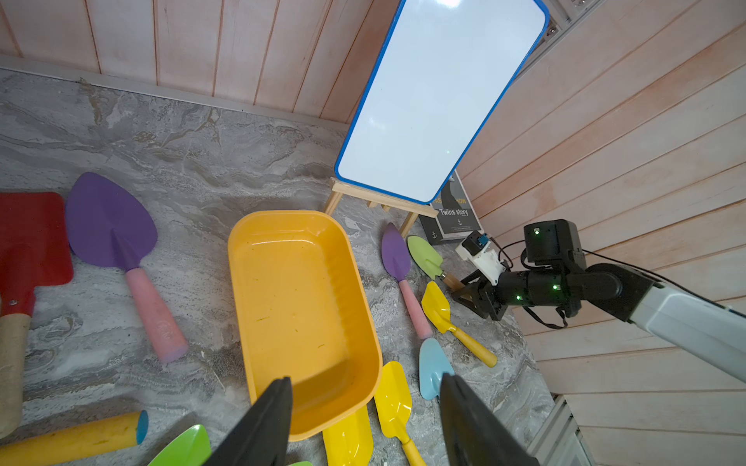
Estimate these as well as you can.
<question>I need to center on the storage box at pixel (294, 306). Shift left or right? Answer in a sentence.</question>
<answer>Relative to the end effector, the storage box at pixel (294, 306) falls on the left.</answer>
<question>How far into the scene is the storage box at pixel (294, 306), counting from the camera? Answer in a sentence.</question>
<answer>Along the camera's viewing axis, the storage box at pixel (294, 306) is 0.366 m out.</answer>
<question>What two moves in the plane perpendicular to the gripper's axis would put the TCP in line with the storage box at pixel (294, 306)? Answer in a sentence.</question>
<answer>Aligning the claw with the storage box at pixel (294, 306) in the end effector's frame takes 0.100 m to the left and 0.158 m down.</answer>
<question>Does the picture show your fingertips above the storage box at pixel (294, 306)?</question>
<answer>No.</answer>
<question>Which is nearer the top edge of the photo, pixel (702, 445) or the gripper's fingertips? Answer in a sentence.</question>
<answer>The gripper's fingertips are closer to the top edge than pixel (702, 445).</answer>
